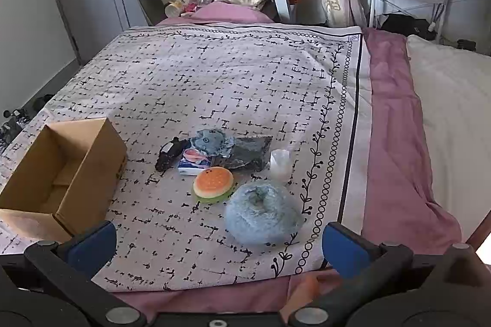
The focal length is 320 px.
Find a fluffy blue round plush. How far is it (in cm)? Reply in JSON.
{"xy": [262, 214], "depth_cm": 37.0}
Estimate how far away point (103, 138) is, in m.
0.49
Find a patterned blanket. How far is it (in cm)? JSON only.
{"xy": [293, 84], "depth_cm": 64.5}
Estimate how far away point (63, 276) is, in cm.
6.7
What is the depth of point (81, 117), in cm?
70.5
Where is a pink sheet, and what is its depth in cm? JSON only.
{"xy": [401, 212], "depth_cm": 37.5}
